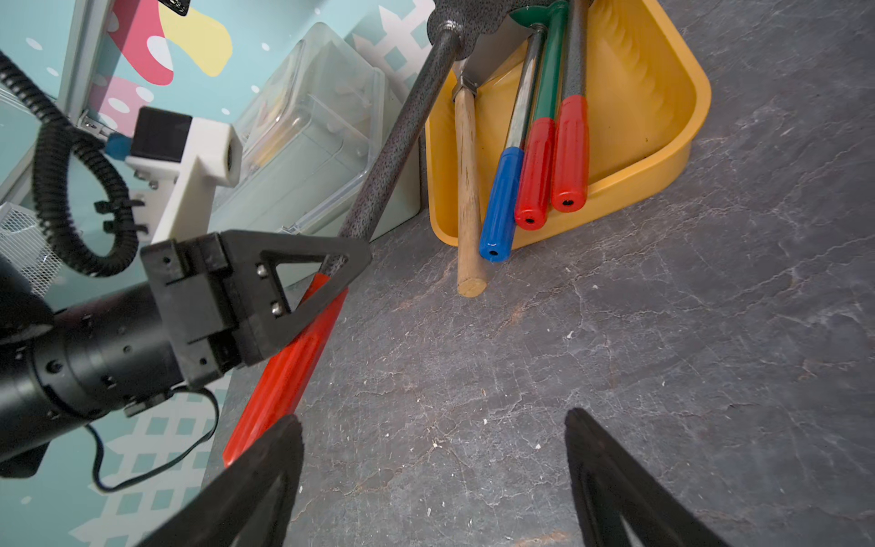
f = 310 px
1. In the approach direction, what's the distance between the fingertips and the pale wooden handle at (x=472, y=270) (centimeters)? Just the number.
15.5
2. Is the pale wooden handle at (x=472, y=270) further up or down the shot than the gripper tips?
Up
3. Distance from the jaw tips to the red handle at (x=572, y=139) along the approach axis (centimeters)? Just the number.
20.2
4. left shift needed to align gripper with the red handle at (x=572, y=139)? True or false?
False
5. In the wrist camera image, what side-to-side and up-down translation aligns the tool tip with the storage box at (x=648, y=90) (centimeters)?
right by 21.8, up by 9.7
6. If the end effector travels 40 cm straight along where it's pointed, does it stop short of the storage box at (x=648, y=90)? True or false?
False
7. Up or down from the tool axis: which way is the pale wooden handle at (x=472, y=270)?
down
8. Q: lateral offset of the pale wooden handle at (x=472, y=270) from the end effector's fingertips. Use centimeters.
right by 3.2
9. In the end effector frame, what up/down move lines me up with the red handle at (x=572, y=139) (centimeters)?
up by 6.2
